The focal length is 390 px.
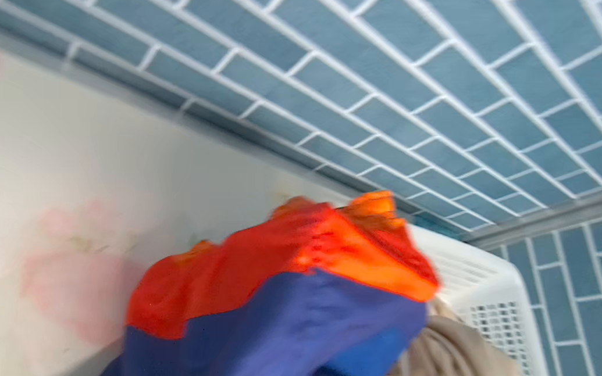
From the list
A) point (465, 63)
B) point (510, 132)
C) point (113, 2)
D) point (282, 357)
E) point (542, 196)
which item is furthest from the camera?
point (542, 196)

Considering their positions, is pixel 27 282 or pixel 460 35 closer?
pixel 27 282

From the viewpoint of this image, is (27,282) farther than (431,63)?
No

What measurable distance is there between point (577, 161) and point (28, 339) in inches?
27.62

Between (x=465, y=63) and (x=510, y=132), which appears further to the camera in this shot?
(x=510, y=132)

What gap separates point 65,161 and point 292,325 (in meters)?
0.25

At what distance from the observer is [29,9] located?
0.31m

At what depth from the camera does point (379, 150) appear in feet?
1.84

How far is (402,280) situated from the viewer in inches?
9.28

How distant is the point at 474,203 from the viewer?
28.68 inches

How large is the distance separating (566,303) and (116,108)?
77.2cm

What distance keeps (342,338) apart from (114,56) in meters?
0.32

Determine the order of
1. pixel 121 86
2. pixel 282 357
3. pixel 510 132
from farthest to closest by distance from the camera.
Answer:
pixel 510 132, pixel 121 86, pixel 282 357

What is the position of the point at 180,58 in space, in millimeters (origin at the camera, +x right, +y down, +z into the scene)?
(-119, -114, 383)

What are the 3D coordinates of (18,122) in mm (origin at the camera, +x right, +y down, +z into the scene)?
(-236, -51, 302)

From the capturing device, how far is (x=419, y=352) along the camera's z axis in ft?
1.22

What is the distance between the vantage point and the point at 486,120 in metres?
0.52

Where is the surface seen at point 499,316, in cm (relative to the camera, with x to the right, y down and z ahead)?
(30.5, 19.3, 65.2)

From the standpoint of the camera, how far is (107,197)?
334 millimetres

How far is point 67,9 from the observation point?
317mm

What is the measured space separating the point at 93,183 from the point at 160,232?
0.07m

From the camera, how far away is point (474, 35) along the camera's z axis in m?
0.41

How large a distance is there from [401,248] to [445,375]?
189mm
